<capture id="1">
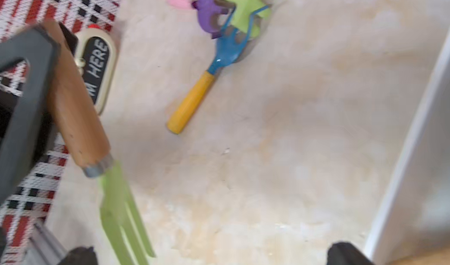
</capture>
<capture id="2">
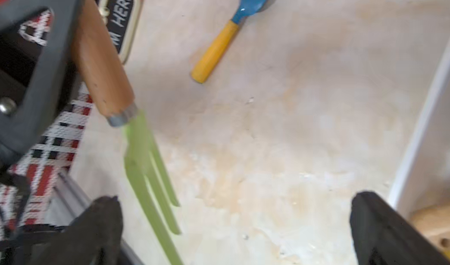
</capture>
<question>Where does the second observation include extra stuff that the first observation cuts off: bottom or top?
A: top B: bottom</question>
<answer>B: bottom</answer>
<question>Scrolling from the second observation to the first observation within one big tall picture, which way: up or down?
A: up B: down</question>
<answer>A: up</answer>
